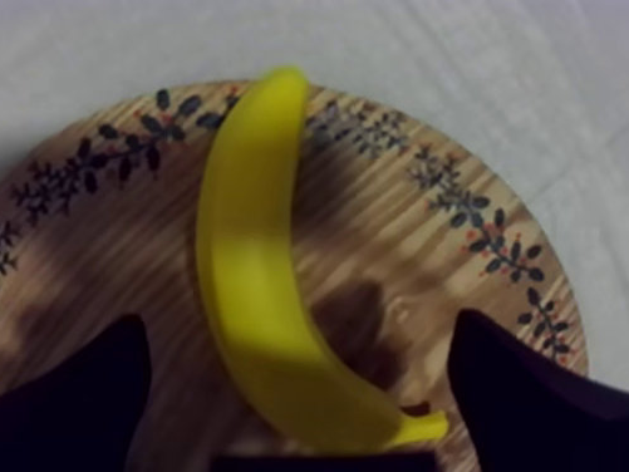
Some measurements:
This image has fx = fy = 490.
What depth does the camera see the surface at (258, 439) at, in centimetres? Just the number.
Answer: 19
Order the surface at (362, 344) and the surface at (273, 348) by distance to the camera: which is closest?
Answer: surface at (273, 348)
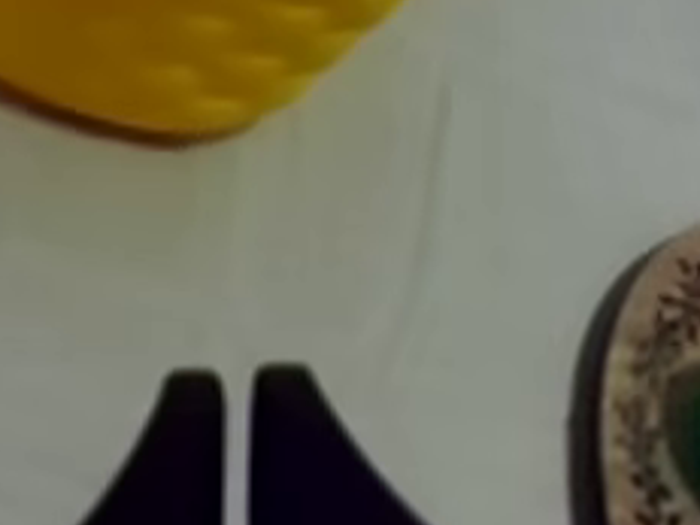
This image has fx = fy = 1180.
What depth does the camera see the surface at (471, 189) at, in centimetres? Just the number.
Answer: 44
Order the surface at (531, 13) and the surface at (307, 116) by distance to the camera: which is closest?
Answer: surface at (307, 116)
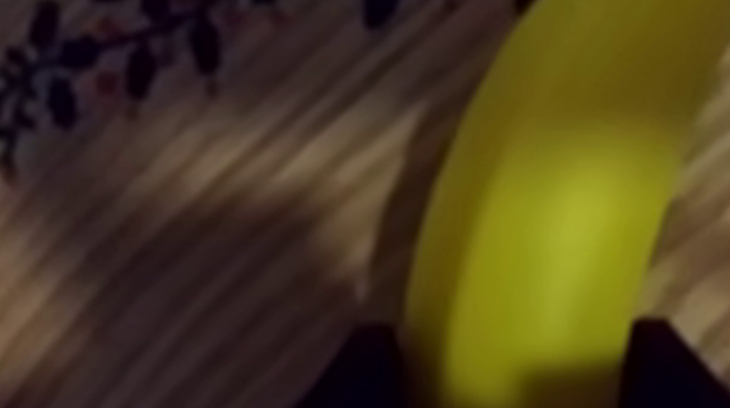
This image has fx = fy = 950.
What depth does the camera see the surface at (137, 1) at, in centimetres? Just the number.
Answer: 15
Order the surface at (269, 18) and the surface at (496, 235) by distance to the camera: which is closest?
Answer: surface at (496, 235)
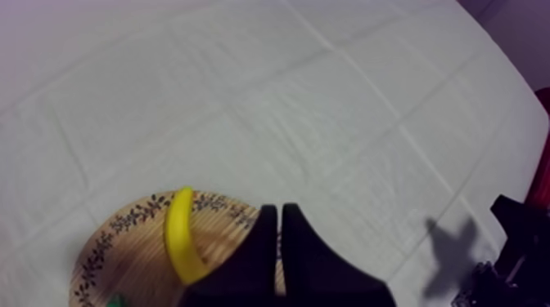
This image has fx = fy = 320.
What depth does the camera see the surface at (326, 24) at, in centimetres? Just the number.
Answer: 60
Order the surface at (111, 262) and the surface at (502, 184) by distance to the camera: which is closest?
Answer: surface at (111, 262)
